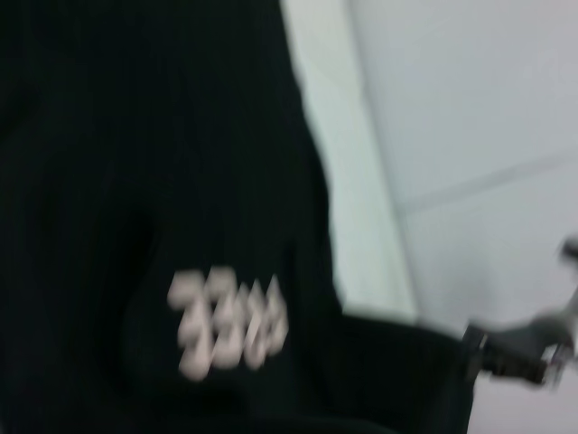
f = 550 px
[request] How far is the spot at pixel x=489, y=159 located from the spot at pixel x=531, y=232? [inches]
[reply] ~5.4 inches
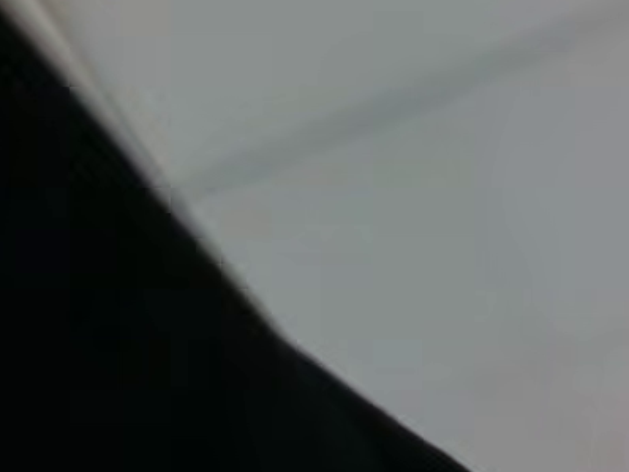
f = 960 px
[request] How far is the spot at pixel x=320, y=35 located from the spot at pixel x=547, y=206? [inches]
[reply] ~12.0 inches
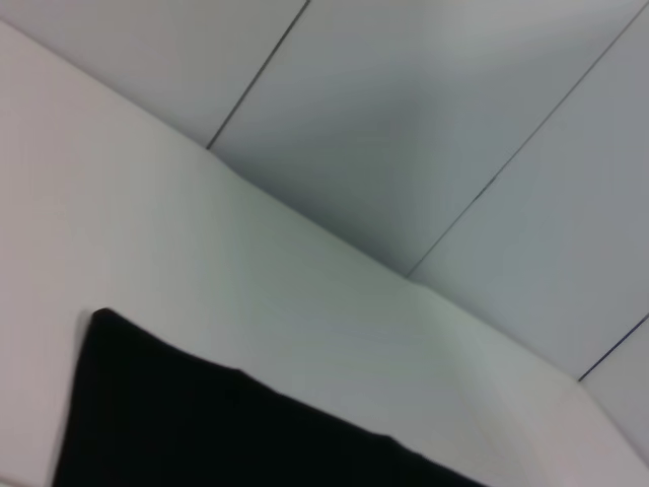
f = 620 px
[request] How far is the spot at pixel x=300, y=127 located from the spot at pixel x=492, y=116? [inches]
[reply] ~10.4 inches
